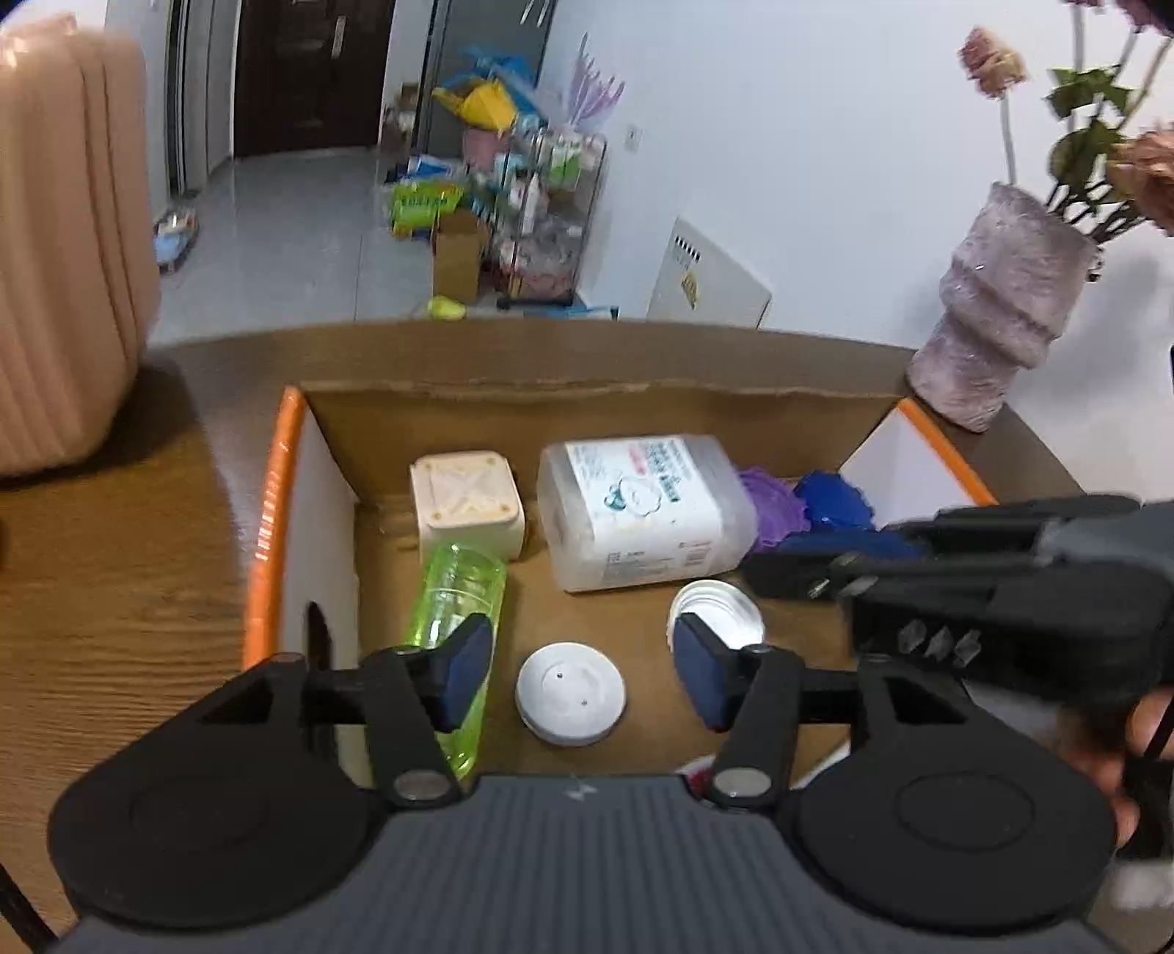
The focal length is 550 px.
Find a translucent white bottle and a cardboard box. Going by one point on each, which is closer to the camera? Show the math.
Translucent white bottle: at (629, 511), depth ≈ 21.8 cm
Cardboard box: at (458, 236), depth ≈ 171.5 cm
Comparison: 21.8 < 171.5
Closer to the camera: translucent white bottle
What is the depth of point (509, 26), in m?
1.867
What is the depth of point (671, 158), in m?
1.262
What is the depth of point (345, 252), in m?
2.075
